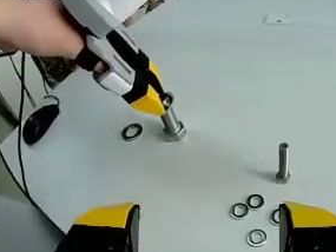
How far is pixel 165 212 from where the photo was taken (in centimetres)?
28.3

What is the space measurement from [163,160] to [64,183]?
0.558 feet

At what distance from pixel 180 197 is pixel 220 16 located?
52.5 cm

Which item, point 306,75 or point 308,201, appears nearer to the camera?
point 308,201

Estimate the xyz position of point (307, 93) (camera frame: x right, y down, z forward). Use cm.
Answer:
(21.0, -4.6, 33.4)

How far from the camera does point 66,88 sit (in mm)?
606

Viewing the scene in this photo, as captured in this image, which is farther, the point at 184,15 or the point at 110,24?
the point at 184,15

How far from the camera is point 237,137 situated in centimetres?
32.6

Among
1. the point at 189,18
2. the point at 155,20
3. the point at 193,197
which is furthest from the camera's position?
the point at 155,20

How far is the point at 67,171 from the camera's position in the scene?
0.386m

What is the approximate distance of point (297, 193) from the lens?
0.239 meters

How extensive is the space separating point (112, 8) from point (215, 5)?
625 millimetres

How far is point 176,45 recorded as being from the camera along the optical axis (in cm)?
57.9

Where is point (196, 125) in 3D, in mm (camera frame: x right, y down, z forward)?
(42, -1, 367)

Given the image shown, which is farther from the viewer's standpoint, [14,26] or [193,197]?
[193,197]

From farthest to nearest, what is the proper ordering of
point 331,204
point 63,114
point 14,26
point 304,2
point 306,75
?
point 304,2, point 63,114, point 306,75, point 331,204, point 14,26

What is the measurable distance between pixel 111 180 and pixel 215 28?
1.460 feet

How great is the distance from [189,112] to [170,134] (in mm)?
59

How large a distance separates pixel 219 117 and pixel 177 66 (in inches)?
7.38

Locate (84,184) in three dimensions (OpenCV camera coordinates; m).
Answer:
(-0.127, 0.089, 0.356)

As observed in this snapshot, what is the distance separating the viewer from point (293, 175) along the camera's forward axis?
25.7cm

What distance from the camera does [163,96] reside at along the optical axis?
1.058 feet

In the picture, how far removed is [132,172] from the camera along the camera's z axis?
1.127 feet
